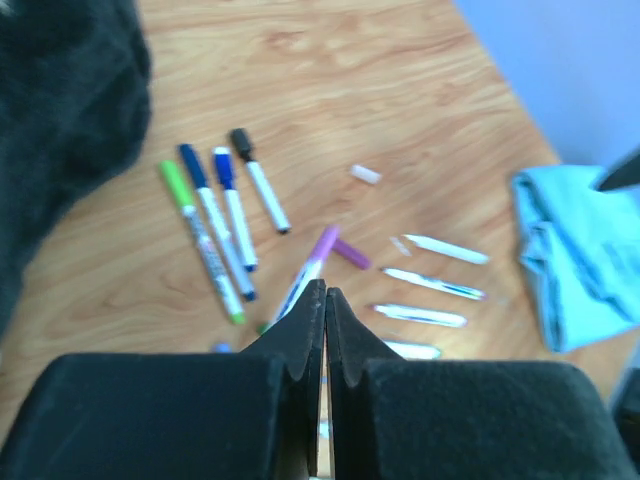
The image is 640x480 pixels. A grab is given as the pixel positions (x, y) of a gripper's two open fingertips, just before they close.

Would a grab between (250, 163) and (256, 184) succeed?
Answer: No

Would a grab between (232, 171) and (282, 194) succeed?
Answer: No

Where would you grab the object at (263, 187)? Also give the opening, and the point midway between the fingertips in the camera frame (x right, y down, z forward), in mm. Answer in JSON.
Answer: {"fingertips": [[243, 188], [273, 179]], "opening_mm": 31, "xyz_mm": [-61, -53, 350]}

